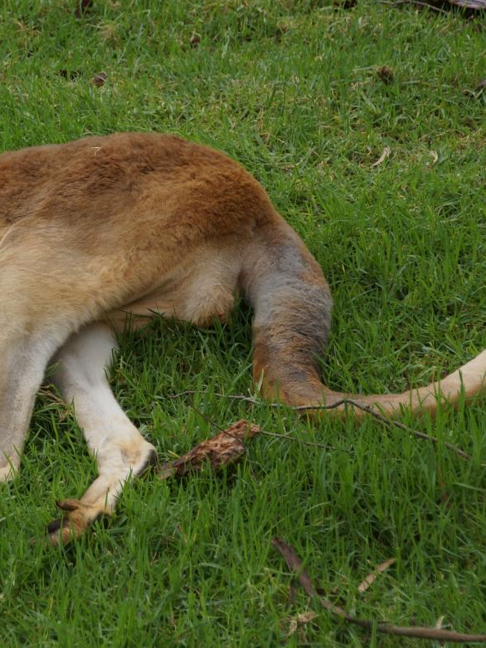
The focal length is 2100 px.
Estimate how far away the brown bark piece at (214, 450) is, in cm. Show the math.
Edge pixels: (162, 479), (257, 425)
Physical size ≈ 37.5 cm
Size in pixels = sqrt((257 - 162)^2 + (479 - 425)^2) = 109 px
Distance = focal length * physical size / size in pixels = 2100 * 37.5 / 109 = 722.5 cm
